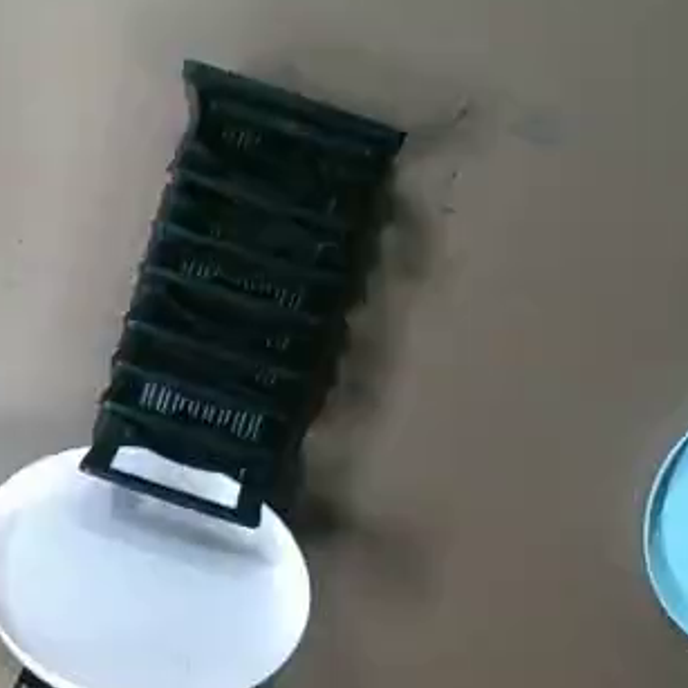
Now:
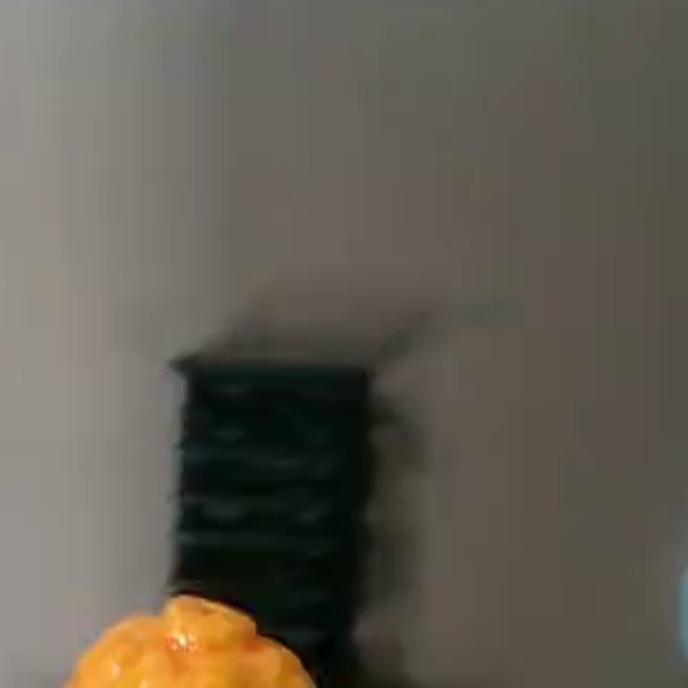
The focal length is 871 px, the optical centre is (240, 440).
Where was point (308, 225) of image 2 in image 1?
out of view
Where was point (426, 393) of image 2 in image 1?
[447, 199]
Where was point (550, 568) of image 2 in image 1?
[523, 421]
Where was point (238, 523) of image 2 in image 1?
[211, 282]
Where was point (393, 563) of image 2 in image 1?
[362, 376]
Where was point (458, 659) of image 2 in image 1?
[402, 495]
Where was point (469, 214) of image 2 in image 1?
[548, 8]
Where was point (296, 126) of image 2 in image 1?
out of view
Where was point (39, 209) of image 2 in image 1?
out of view
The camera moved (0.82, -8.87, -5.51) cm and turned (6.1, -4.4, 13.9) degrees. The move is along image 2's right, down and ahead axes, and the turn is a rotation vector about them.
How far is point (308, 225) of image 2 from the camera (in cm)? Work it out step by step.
Match in image 1: out of view, so can't triangulate
Depth by eye ≈ 57.6 cm
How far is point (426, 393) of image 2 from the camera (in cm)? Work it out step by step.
Match in image 1: (447, 199)
Lens distortion: small
With the camera's turn undone = (447, 199) rotated by (-6.1, 4.4, -13.9) degrees = (459, 242)
Disparity in y = 242 − 393 = -151 px
Pixels from centre = 242 − 440 = -198 px
Depth = (focal length × move down − pixels from centre × move ahead) ÷ disparity = (871 × (-8.87) − (-198) × (-5.51)) ÷ (-151) = (-7725.77 − 1090.98) ÷ (-151) = -8816.75 ÷ (-151) = 58.4 cm
